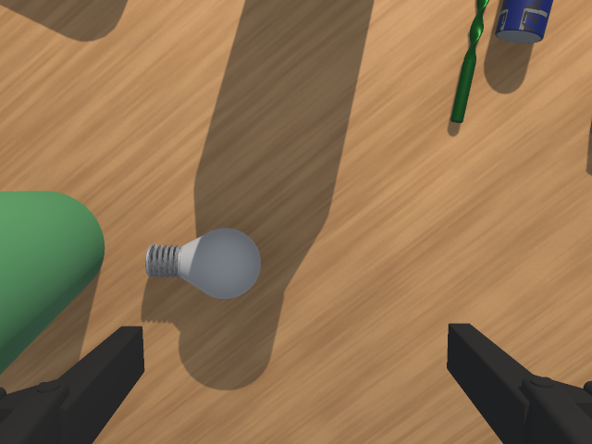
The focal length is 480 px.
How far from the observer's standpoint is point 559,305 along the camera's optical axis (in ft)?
0.723

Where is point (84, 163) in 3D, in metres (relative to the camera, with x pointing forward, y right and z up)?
(0.208, -0.092, 0.025)

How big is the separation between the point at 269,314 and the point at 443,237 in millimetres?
86

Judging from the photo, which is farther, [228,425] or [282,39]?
[228,425]

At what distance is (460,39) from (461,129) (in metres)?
0.037

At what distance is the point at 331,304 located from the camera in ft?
0.720

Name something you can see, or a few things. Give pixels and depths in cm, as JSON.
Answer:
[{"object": "bulb", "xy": [210, 263], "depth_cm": 18.7}]

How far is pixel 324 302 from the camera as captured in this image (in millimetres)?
219

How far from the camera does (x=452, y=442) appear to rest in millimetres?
231

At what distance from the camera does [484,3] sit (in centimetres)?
19.5

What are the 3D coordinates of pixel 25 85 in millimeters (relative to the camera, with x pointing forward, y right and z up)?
(203, -114, 58)

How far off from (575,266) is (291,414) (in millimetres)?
148

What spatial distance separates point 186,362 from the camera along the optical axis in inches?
8.79

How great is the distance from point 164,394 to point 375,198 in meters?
0.134

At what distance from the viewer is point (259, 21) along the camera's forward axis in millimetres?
200

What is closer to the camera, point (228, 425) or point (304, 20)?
point (304, 20)

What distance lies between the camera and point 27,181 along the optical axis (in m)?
0.209

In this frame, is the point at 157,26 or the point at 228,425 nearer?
the point at 157,26
